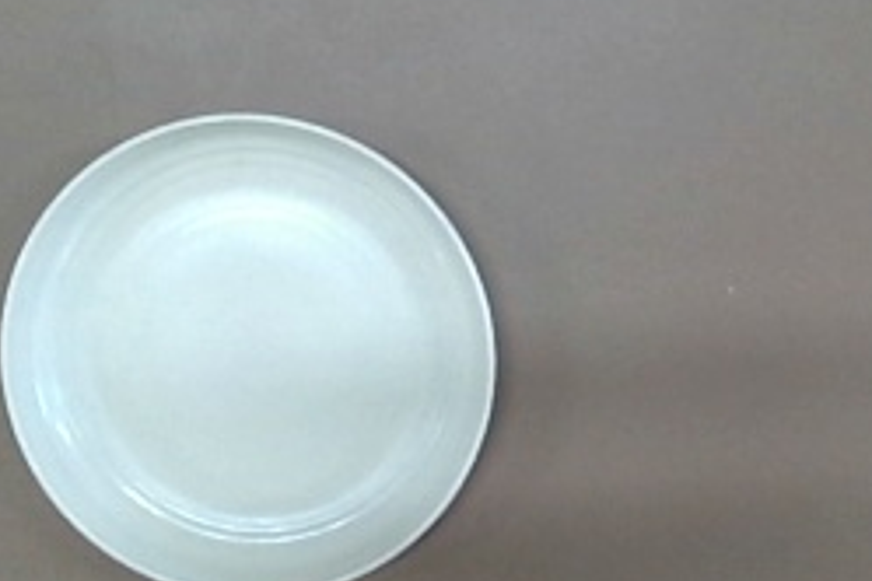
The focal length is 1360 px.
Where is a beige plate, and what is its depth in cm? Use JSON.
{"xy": [250, 362], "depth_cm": 56.6}
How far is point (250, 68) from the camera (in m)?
0.552
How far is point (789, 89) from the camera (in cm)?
55.0
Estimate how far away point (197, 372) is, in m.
0.567
